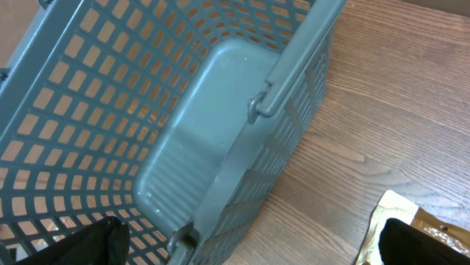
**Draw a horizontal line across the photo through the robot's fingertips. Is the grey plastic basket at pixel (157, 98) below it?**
No.

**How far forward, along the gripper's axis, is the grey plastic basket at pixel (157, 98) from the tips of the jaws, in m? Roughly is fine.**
Along the tool axis, the grey plastic basket at pixel (157, 98) sits beyond the tool tip by 0.35 m.

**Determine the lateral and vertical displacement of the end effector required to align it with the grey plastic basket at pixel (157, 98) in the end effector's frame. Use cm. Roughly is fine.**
Aligning the claw with the grey plastic basket at pixel (157, 98) in gripper coordinates takes 15 cm to the left and 5 cm down.

